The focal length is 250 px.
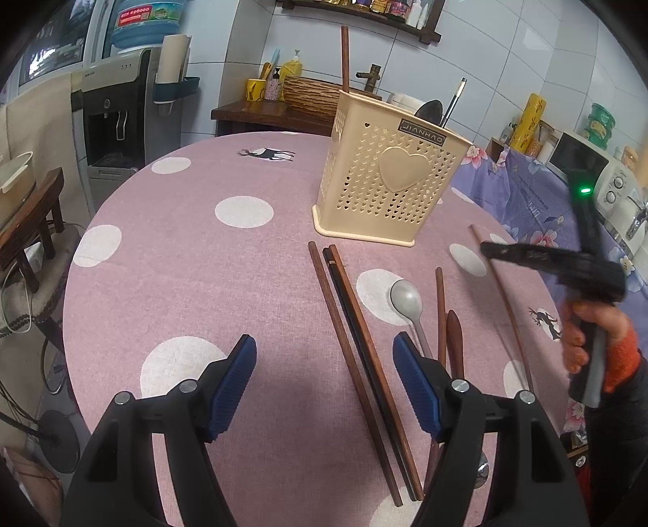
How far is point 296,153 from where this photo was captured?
1.498 ft

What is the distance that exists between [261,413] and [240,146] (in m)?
0.47

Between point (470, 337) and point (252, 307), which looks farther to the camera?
point (470, 337)

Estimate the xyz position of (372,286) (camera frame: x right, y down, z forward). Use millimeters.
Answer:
(48, 15, 243)

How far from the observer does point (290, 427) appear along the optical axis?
13.6cm

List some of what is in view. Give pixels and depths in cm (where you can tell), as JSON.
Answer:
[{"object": "cream perforated utensil holder", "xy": [389, 191], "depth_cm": 24.8}, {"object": "wooden handle", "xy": [454, 337], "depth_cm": 21.1}, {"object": "pink dotted table", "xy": [195, 284], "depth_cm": 19.4}, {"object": "metal spoon", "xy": [407, 302], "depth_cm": 22.3}, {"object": "microwave", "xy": [574, 151]}, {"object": "wicker basket", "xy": [308, 95], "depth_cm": 68.7}]

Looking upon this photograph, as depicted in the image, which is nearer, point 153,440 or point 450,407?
point 450,407

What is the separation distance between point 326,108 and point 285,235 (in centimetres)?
68.3

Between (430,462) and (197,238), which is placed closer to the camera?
(430,462)

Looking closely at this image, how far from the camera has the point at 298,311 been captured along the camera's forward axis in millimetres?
203

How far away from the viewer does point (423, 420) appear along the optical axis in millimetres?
70

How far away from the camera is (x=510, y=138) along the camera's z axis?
0.89 metres

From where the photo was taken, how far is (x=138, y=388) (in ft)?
0.39

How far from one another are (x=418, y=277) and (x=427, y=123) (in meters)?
0.17

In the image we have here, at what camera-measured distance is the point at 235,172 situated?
1.145 feet

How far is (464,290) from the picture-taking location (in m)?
0.28

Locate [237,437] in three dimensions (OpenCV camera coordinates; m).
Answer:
(-0.054, 0.102, 0.122)

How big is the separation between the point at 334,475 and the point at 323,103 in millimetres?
904
